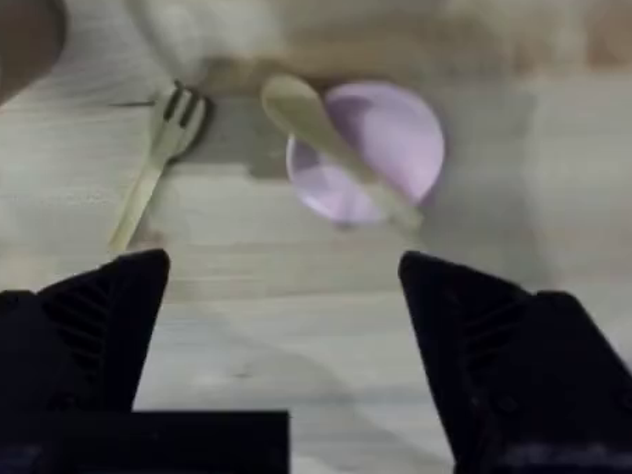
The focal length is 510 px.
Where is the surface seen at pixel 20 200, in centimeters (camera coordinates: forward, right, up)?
(28.2, -17.0, 2.1)

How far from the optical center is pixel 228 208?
11.31 inches

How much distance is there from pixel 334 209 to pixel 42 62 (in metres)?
0.158

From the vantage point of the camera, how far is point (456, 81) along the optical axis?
9.77 inches

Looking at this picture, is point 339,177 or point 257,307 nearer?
point 339,177

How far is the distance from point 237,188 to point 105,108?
80 mm

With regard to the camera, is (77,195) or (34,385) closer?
(34,385)

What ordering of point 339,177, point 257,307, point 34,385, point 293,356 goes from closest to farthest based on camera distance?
point 34,385 < point 339,177 < point 257,307 < point 293,356

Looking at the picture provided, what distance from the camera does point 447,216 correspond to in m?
0.293

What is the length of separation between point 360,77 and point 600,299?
0.211 metres

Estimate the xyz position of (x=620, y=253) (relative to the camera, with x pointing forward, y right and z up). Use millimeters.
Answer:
(310, 176, -9)

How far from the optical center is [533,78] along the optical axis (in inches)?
9.77

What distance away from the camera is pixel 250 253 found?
12.05 inches

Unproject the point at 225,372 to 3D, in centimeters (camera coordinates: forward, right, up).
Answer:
(36.8, -6.6, -9.9)

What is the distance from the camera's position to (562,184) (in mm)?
282

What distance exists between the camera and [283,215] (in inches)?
11.44

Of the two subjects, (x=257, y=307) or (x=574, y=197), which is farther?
(x=257, y=307)

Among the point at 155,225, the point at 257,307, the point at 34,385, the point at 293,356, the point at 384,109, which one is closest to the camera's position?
the point at 34,385

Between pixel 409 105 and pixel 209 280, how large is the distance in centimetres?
16.1

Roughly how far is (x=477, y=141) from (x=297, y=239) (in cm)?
11.1

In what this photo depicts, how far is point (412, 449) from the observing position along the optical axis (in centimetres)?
42.3

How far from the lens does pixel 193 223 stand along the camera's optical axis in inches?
11.53

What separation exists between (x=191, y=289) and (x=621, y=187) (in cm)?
25.2
